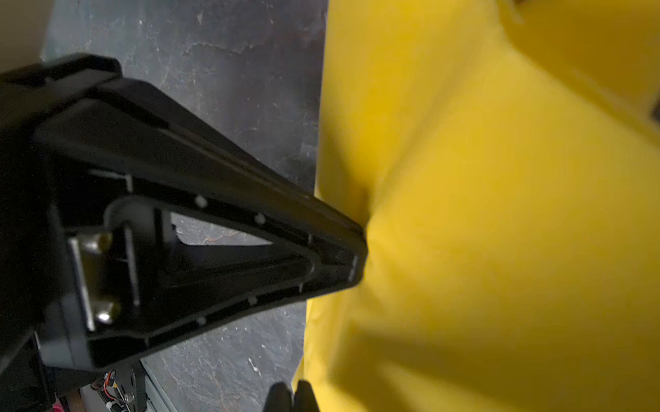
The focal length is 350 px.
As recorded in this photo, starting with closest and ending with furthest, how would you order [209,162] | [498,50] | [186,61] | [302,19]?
[498,50]
[209,162]
[302,19]
[186,61]

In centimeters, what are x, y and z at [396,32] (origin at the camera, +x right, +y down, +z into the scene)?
(1.5, -3.8, 8.3)

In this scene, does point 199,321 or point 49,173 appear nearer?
point 49,173

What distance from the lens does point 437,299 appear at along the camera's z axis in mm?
77

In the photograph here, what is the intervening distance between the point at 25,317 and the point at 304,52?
110 mm

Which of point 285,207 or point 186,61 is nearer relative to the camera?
point 285,207

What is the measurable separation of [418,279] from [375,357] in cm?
2.7

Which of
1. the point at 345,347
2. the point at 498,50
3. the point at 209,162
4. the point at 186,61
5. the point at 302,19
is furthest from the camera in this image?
the point at 186,61

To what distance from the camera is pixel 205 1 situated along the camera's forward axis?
0.16 metres

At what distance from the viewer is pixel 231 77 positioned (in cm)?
15.6

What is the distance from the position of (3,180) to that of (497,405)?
100mm

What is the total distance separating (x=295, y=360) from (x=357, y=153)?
0.10 metres

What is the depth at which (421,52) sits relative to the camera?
7.9 cm

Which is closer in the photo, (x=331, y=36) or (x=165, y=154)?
(x=165, y=154)

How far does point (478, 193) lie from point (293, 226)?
4.3 cm

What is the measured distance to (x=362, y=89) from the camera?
3.62 inches

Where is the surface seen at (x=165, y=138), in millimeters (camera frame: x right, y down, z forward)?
(-39, -15, 77)

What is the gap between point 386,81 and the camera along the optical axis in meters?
0.09

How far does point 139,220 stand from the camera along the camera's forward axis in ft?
0.27

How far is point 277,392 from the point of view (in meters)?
0.09

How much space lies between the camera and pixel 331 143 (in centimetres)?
10.3

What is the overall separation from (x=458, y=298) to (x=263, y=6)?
0.12m

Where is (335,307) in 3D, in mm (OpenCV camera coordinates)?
(1, 30, 109)
